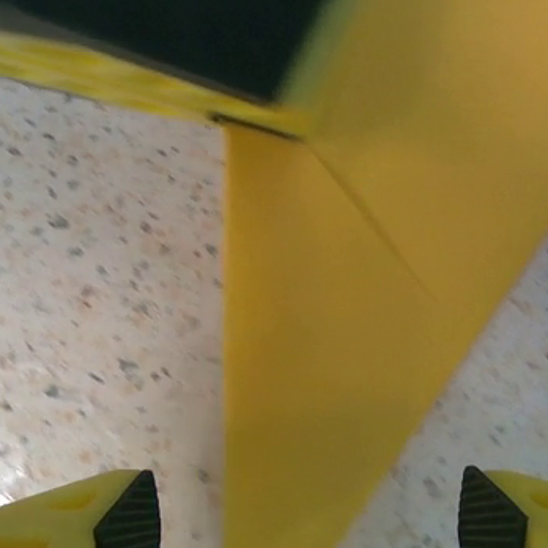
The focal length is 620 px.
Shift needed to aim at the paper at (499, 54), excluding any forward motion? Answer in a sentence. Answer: The sideways and vertical offset from the gripper's axis to the paper at (499, 54) is 0.048 meters to the right and 0.053 meters up.
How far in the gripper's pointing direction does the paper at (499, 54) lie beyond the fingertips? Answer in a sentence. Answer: The gripper's remaining advance to be level with the paper at (499, 54) is 0.095 meters.
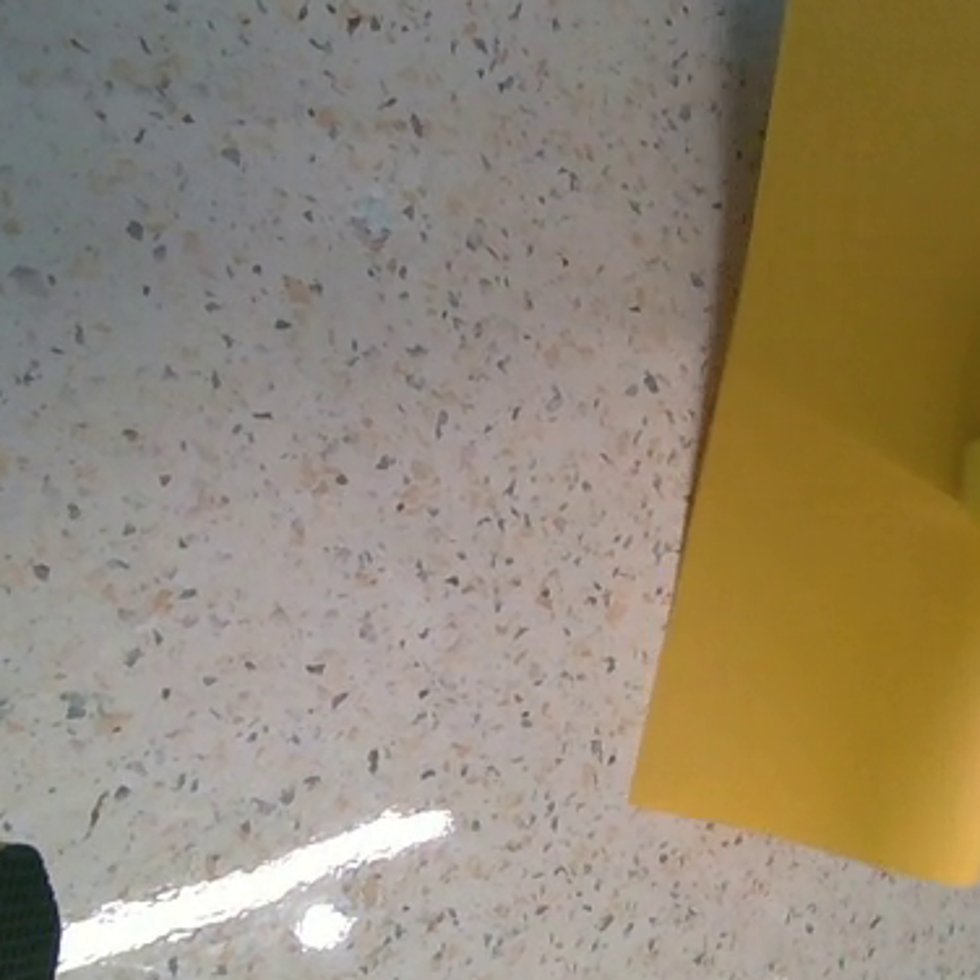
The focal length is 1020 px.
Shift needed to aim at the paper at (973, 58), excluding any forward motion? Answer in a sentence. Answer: The sideways and vertical offset from the gripper's axis to the paper is 0.084 meters to the right and 0.065 meters up.
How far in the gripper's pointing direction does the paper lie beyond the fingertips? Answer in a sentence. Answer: The gripper's remaining advance to be level with the paper is 0.152 meters.
